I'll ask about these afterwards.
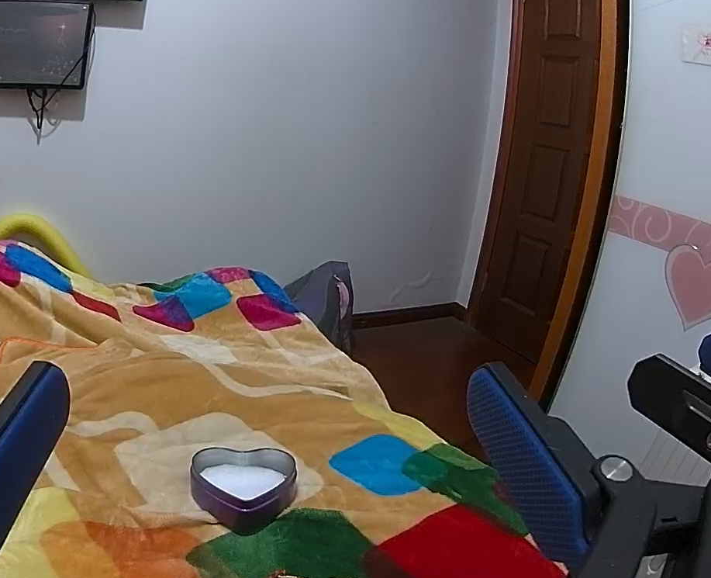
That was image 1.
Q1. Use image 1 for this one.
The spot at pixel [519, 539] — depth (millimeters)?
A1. ~404 mm

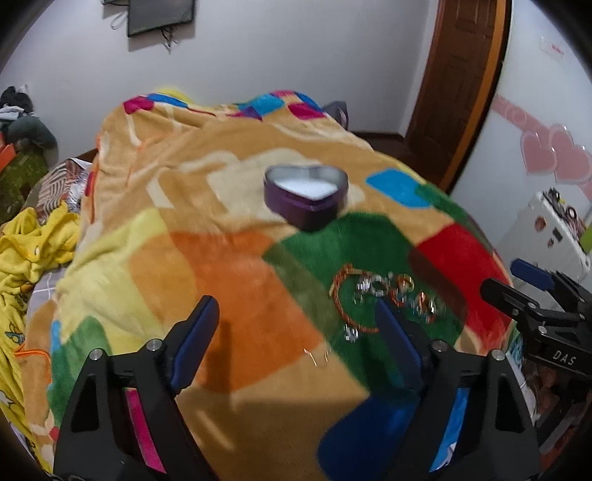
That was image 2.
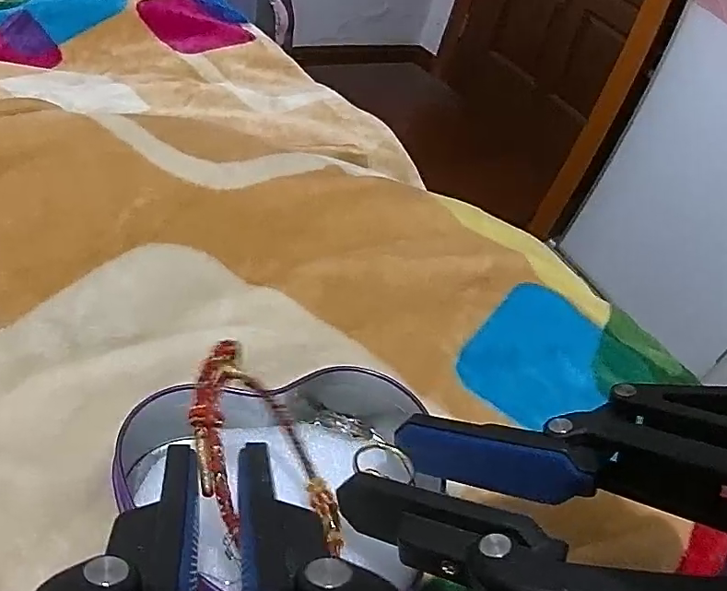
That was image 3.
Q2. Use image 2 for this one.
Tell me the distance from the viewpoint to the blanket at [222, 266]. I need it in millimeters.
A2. ~163 mm

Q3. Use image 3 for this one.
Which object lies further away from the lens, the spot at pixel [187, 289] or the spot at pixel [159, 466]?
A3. the spot at pixel [187, 289]

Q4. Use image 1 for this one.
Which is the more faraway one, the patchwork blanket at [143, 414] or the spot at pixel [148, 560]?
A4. the patchwork blanket at [143, 414]

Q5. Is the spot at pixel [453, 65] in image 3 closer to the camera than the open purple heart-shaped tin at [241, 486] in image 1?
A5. no

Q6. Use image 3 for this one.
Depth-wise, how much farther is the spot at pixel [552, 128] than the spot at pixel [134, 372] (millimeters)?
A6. ~1635 mm

